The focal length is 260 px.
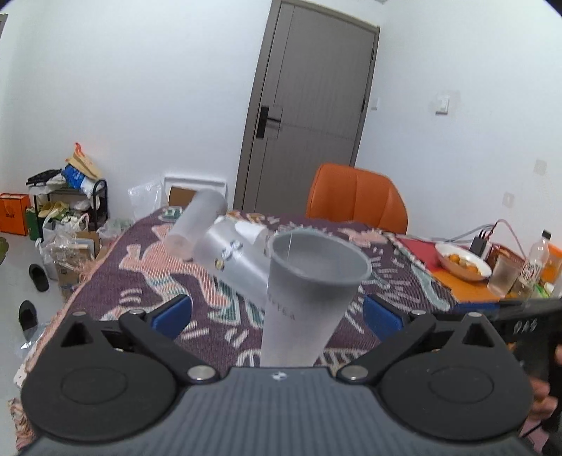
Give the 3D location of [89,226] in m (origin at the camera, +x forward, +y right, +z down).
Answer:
(1.460, -1.305, -0.057)

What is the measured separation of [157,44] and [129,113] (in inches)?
21.28

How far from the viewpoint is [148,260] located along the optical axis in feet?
1.301

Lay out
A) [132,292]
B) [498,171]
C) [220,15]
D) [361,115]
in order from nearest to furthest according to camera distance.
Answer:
1. [132,292]
2. [498,171]
3. [220,15]
4. [361,115]

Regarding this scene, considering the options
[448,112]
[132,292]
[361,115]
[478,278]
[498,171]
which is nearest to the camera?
[132,292]

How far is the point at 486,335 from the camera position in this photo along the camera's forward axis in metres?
0.066

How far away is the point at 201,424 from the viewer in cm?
4.1

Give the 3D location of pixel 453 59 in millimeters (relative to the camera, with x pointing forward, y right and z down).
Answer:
(894, 914, -912)

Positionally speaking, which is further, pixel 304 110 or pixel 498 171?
pixel 304 110

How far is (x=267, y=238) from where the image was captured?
1.457 ft

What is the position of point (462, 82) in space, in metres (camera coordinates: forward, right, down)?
(0.878, 0.904, -0.743)

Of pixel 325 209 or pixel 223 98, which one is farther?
pixel 223 98

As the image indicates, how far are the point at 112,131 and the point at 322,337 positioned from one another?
194.1cm

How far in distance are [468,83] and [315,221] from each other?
1.062m

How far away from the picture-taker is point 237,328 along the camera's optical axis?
311 mm

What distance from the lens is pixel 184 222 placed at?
43.7 centimetres

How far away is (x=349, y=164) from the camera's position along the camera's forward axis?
193.8 centimetres

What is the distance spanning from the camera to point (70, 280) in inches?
38.81

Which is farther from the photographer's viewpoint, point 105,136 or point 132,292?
point 105,136

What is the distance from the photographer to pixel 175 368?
0.060m

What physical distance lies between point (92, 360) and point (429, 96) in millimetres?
1603

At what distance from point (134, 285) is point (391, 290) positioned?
441mm

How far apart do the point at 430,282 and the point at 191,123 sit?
5.544 feet
